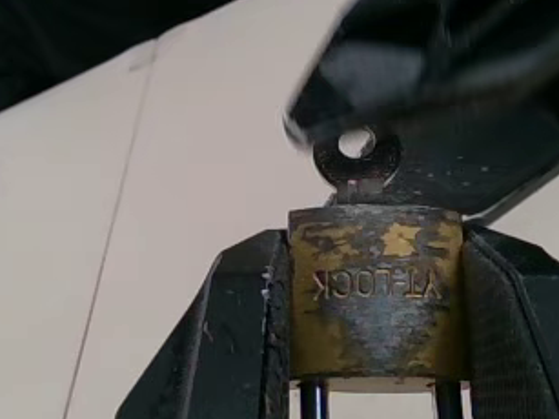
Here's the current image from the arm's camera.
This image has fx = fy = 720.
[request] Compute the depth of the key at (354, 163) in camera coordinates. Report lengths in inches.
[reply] I'd say 4.5 in.
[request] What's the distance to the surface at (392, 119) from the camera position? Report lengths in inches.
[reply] Maybe 3.1 in.
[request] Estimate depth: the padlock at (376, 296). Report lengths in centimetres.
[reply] 9.3 cm from the camera.
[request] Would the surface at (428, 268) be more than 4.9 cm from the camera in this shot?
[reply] yes
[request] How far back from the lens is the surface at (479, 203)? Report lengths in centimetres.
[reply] The camera is 11.7 cm from the surface at (479, 203).
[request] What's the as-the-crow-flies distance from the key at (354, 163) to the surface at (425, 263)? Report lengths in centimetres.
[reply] I'd say 2.5 cm.
